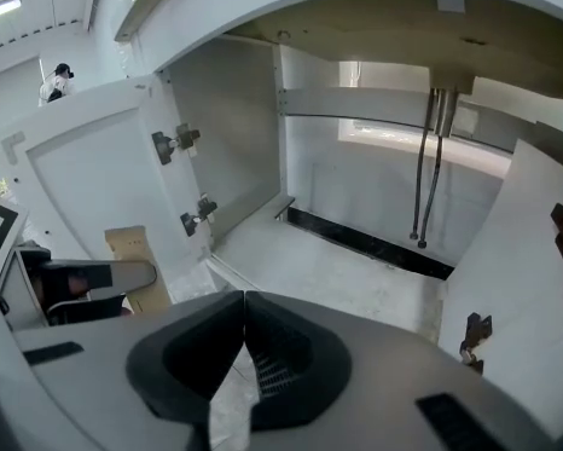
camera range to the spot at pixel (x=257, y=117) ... 46.9 cm
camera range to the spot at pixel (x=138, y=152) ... 23.0 cm
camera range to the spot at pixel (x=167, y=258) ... 36.8 cm
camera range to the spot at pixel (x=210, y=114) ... 33.8 cm
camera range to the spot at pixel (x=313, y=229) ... 84.6 cm
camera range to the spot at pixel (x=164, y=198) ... 30.8 cm
